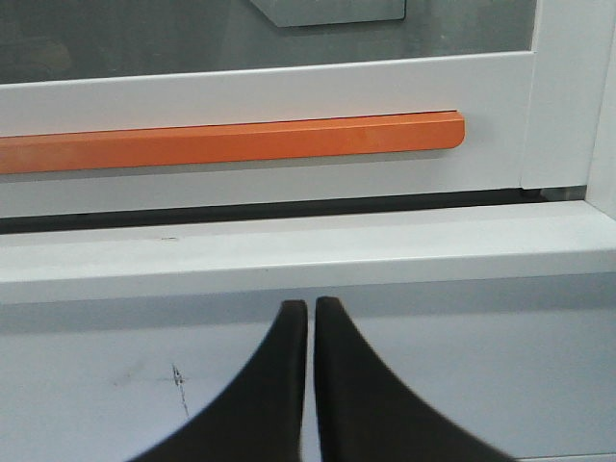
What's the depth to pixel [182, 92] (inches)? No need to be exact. 14 in
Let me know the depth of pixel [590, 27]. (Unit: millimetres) 336 mm
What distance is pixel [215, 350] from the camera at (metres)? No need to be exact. 0.38 m
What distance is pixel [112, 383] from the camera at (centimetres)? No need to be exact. 39 cm
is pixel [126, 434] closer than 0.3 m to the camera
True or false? false
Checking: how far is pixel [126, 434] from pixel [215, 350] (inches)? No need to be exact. 5 in
